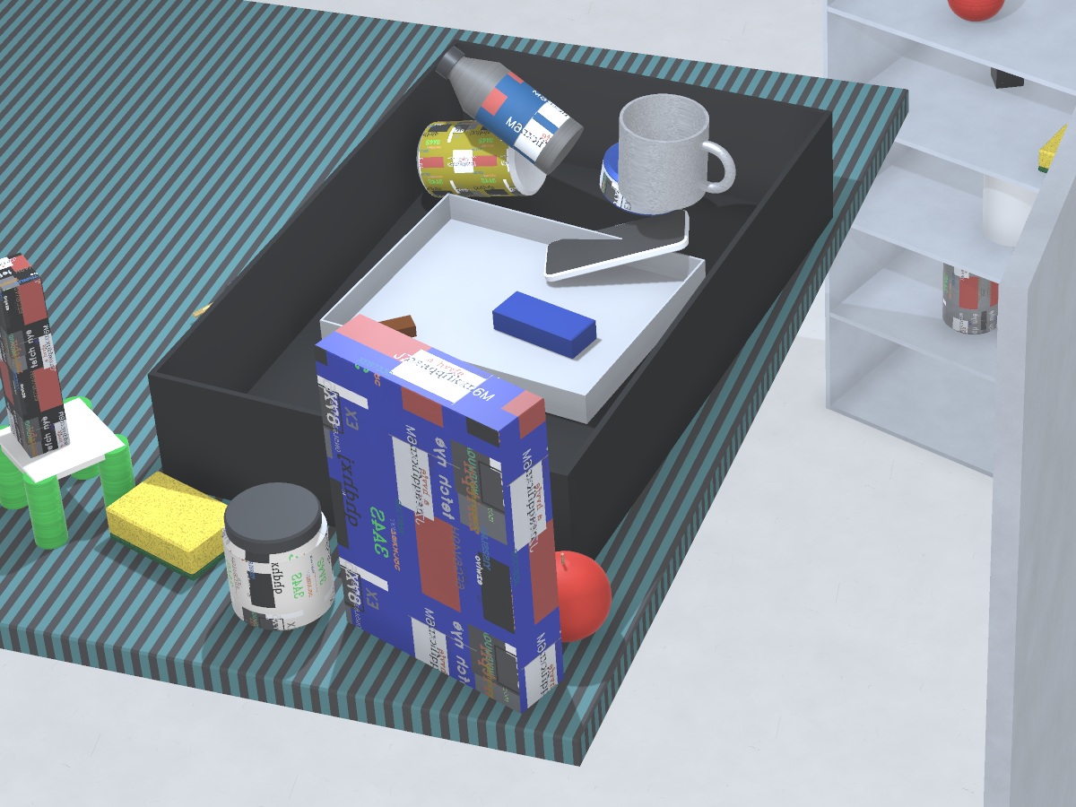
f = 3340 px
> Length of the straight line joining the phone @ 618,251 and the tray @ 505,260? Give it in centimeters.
12
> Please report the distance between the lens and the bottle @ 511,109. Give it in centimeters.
314
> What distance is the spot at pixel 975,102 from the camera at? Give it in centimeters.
409
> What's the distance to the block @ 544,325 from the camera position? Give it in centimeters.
307
